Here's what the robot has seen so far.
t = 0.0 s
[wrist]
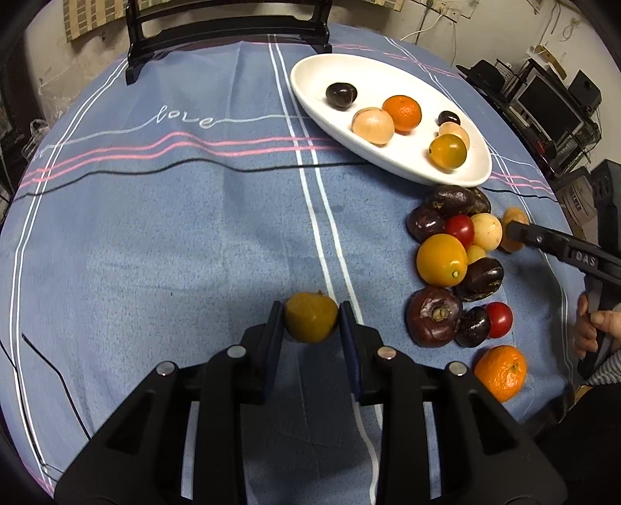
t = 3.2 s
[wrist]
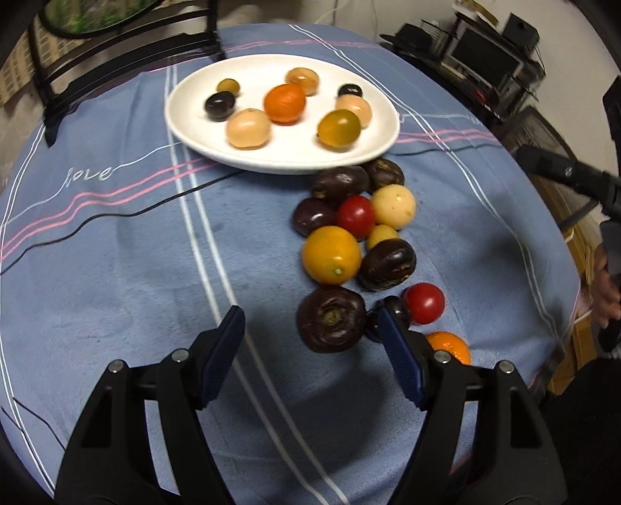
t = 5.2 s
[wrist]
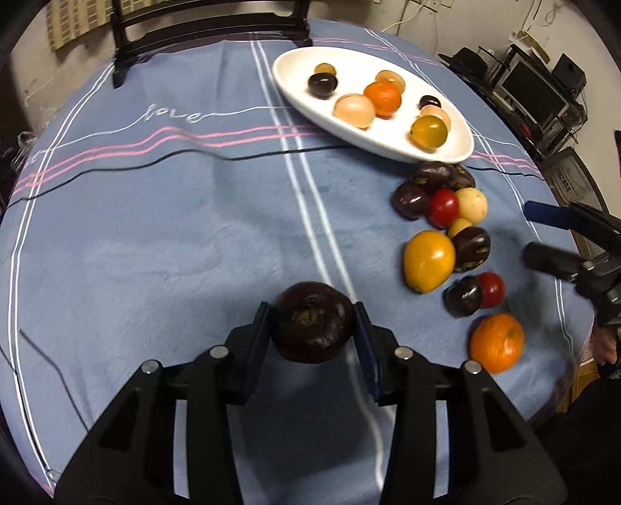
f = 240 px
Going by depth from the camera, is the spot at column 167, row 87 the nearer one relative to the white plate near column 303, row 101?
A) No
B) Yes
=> A
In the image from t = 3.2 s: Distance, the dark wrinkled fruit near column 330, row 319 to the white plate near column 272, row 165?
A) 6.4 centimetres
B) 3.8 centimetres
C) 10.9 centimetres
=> C
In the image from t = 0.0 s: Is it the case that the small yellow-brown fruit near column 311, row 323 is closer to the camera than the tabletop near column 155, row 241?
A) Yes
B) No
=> A
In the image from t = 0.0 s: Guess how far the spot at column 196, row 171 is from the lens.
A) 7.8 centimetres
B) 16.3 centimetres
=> B
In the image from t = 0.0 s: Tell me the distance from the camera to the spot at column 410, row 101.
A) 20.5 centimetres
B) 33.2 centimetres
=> A
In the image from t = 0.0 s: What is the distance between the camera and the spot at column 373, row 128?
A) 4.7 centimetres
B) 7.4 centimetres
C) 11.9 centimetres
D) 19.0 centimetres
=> D
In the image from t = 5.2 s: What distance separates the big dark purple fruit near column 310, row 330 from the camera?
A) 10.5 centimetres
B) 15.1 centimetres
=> A
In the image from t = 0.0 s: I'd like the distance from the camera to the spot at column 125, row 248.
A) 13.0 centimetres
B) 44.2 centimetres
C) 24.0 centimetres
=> A
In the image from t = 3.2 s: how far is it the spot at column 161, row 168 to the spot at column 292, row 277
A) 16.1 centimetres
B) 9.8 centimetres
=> A
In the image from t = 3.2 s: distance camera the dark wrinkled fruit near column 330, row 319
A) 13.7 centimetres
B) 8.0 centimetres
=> A
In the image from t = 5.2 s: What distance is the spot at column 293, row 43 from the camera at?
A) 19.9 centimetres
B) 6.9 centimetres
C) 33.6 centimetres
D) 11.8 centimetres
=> C
